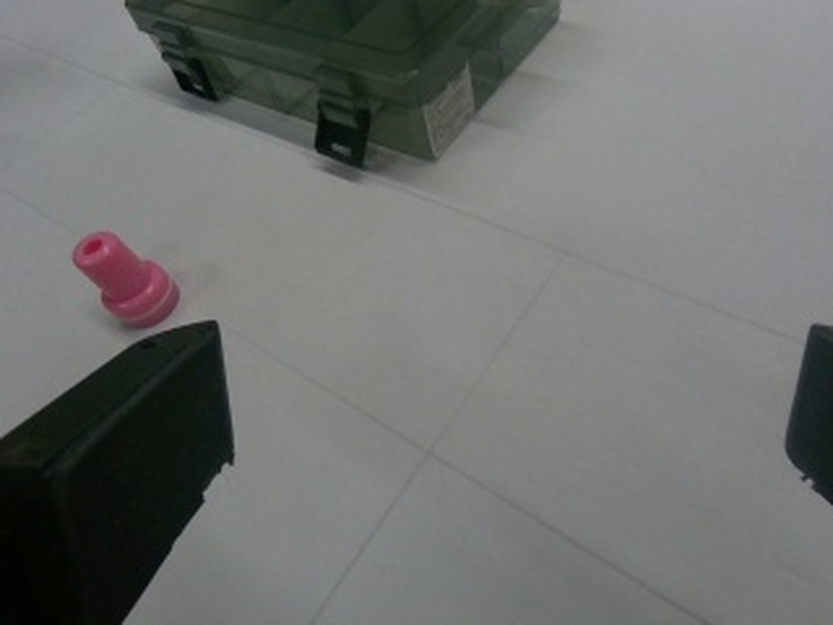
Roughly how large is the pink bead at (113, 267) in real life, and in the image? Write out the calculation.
Real size ≈ 4.1 cm
Edges: (84, 238), (163, 317)
Size in pixels = sqrt((163 - 84)^2 + (317 - 238)^2) = 112 px
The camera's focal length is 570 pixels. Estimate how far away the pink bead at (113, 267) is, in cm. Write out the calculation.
Depth = focal length * real size / size in pixels = 570 * 4.1 / 112 = 20.9 cm
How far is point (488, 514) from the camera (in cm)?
17.0
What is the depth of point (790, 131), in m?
0.236
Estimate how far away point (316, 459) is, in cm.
18.9
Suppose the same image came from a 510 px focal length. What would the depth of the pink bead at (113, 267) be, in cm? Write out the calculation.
Depth = focal length * real size / size in pixels = 510 * 4.1 / 112 = 18.7 cm
